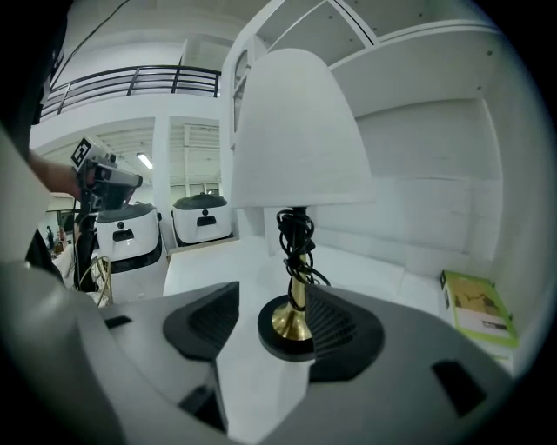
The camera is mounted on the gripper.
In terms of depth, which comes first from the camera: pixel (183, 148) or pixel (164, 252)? pixel (164, 252)
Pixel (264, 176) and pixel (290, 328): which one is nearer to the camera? pixel (264, 176)
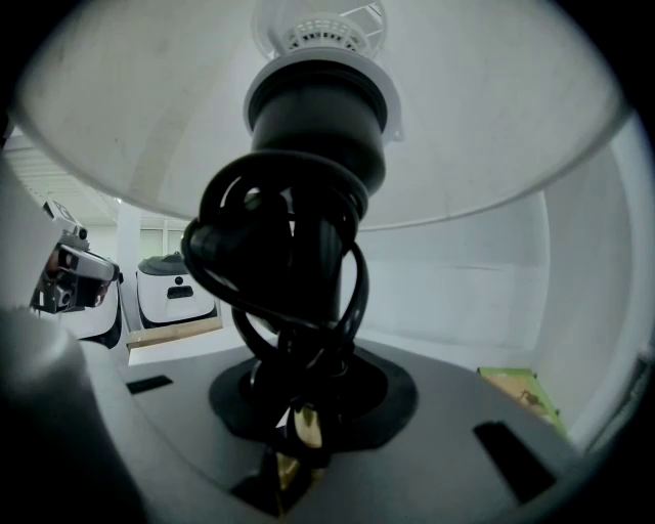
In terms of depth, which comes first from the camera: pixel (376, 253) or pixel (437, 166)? pixel (437, 166)
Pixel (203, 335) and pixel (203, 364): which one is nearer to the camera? pixel (203, 364)
